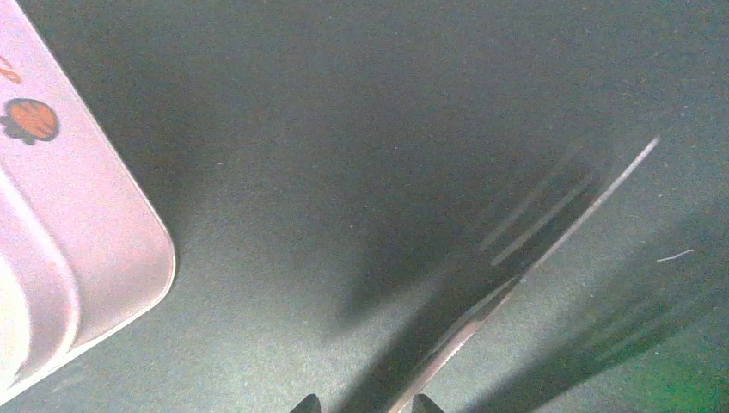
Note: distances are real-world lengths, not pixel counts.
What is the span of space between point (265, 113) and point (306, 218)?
0.125 ft

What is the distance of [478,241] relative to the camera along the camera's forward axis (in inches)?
5.02

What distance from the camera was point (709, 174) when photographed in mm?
123

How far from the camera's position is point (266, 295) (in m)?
0.13

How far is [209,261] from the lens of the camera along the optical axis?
0.13m

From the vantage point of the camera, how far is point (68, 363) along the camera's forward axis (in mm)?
137

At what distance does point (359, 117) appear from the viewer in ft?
0.41

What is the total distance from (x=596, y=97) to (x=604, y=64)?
11 millimetres

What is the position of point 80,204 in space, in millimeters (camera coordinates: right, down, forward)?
(-76, -1, 100)

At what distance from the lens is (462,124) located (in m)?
0.12

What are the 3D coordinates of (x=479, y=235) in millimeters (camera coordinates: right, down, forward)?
(41, 9, 127)

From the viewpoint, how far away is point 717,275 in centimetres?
12.6

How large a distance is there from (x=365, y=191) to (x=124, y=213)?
76mm

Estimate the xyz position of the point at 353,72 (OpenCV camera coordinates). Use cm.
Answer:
(-0.2, -4.5, 12.4)

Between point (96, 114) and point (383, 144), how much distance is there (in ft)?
0.33

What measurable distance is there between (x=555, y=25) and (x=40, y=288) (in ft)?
0.52

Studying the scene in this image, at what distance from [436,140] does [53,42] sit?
0.13m

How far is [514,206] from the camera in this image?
126 mm
